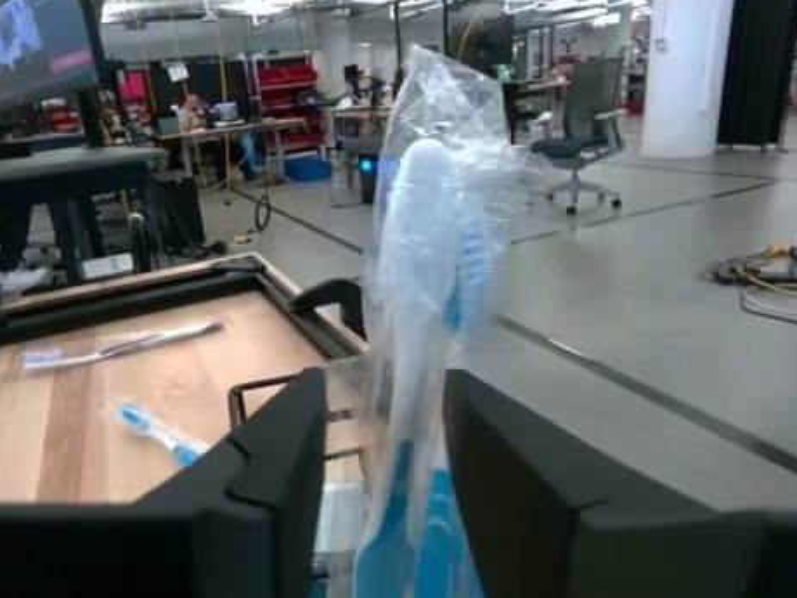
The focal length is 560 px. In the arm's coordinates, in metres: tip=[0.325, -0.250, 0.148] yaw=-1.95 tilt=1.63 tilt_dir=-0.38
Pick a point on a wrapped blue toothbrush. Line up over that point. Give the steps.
Wrapped blue toothbrush: at (421, 241)
Spot straight below the gripper: (386, 389)
Error right in the picture ≈ 0.009 m
Error up in the picture ≈ 0.001 m
Picture right, in the arm's axes = (cos(yaw), sin(yaw)) = (cos(-1.95), sin(-1.95)) = (-0.370, -0.929)
Picture up, in the arm's axes = (-sin(yaw), cos(yaw)) = (0.929, -0.370)
Move = error right × picture right + error up × picture up = 0.009 × (-0.370, -0.929) + 0.001 × (0.929, -0.370) = (-0.002, -0.009) m
Goal = tip + move = (0.325, -0.250) + (-0.002, -0.009) = (0.323, -0.259) m
Distance to move = √((-0.002)² + (-0.009)²) = 0.009 m
Lined up before moving (within 0.02 m)? 0.009 < 0.02, so yes
